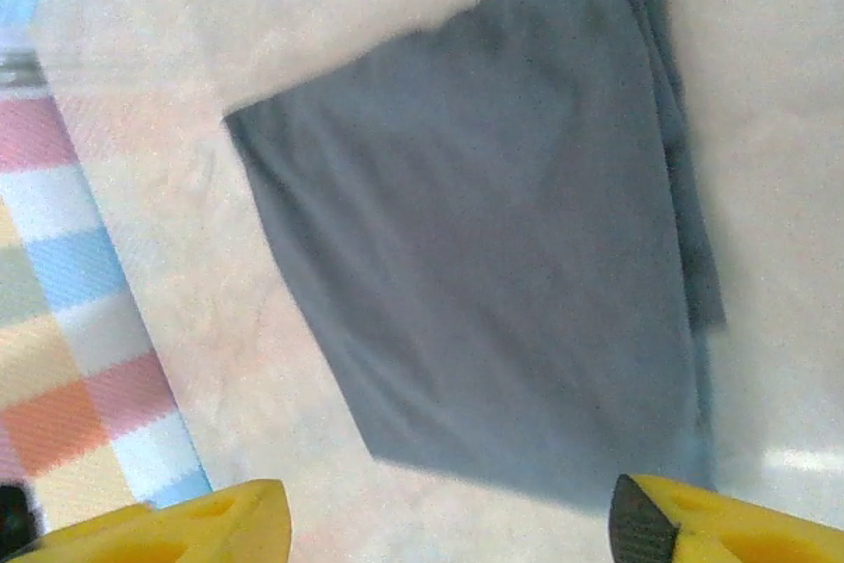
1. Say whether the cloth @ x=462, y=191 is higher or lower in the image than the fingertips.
higher
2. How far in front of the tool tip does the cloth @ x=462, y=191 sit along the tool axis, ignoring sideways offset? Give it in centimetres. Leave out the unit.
16.7
